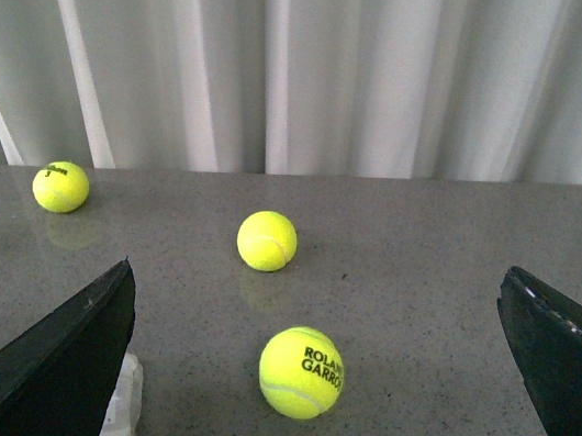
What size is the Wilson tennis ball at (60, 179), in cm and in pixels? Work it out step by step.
Real size ≈ 6.9 cm
Opposite edges: (60, 161), (60, 212)
Size in pixels = 212 − 161 = 51 px
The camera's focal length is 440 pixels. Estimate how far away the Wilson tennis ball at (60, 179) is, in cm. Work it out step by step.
Depth = focal length × real size / size in pixels = 440 × 6.9 / 51 = 59.5 cm
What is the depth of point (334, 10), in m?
0.590
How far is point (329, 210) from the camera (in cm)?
62.8
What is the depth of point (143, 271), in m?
0.509
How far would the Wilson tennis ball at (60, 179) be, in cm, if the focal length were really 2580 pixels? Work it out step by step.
Depth = focal length × real size / size in pixels = 2580 × 6.9 / 51 = 349.1 cm
